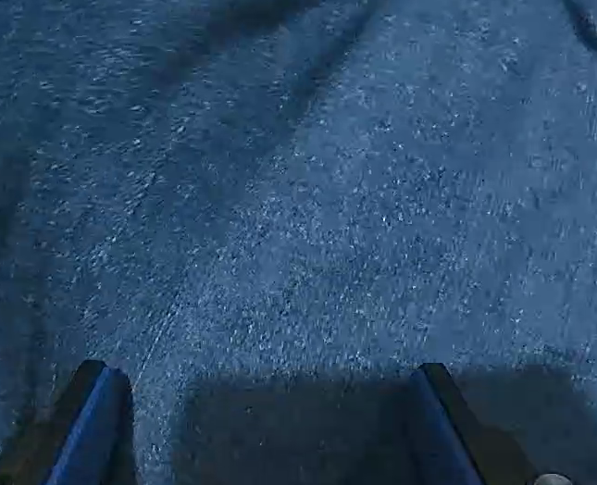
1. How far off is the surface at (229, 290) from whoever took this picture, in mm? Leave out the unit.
118
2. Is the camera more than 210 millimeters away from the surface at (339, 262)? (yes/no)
no
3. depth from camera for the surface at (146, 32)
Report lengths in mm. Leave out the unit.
120
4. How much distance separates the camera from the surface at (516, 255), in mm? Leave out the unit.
130
